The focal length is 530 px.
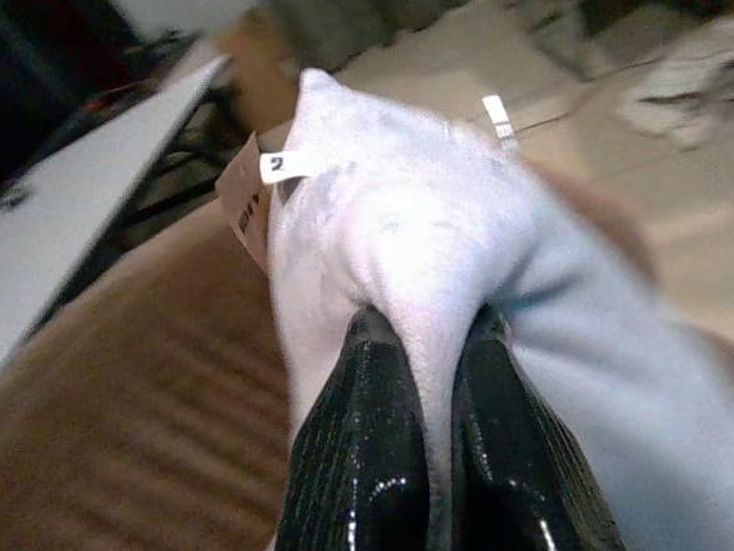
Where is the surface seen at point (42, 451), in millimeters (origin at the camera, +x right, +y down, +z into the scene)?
(-302, 164, 494)

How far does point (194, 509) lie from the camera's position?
50.8 cm

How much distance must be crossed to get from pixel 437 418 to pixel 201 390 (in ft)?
1.655

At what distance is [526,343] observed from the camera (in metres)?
0.102

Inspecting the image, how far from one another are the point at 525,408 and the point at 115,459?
0.528 meters

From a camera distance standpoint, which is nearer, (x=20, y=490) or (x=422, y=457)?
(x=422, y=457)

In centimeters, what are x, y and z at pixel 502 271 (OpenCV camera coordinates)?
(2.4, -0.1, 9.2)

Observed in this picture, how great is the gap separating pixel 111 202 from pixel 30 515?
0.518m

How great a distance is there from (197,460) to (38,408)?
0.160m

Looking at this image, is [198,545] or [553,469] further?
[198,545]

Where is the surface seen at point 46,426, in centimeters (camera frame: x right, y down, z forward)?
(-30.4, 14.3, 50.3)

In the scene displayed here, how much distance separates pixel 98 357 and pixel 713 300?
0.946m

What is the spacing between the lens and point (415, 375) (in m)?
0.070

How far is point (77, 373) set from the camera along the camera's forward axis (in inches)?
20.67

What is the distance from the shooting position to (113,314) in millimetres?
548

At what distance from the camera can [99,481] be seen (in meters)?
0.491

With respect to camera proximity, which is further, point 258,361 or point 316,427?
point 258,361

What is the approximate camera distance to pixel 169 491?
505 mm

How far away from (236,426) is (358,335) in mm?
500

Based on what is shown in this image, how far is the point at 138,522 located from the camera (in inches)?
19.26

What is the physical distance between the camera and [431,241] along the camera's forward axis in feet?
0.281
